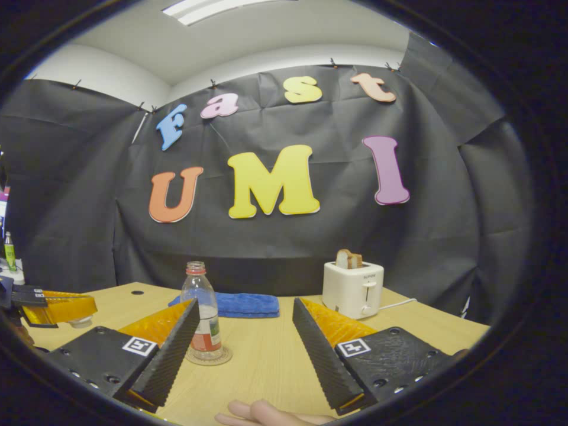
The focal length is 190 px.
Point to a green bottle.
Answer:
(9, 251)

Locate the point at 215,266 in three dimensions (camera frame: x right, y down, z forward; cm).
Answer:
(-27.5, 25.0, 71.5)

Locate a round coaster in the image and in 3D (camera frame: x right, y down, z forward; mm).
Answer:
(209, 356), at (-115, 290, 226)

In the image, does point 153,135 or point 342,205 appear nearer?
point 342,205

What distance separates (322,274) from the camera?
2.160 feet

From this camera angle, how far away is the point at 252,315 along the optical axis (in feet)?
1.55

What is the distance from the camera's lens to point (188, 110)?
98.9 cm

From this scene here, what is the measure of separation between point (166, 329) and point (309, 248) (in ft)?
2.00

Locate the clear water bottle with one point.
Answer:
(202, 307)

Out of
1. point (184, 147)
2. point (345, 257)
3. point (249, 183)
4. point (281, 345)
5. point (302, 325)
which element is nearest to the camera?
point (302, 325)

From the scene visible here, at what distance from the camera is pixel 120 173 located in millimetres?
898

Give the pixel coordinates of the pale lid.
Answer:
[80,322]

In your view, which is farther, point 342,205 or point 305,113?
point 305,113

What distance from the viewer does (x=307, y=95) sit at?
0.80 m

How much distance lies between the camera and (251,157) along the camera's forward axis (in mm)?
789

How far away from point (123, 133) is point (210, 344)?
157.6cm

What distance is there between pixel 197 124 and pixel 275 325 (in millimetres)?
1160

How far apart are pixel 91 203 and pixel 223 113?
99.5 cm

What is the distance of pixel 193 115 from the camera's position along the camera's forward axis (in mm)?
960

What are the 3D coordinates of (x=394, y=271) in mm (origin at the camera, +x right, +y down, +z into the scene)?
(428, 237, 598)

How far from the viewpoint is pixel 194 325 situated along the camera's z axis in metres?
0.11
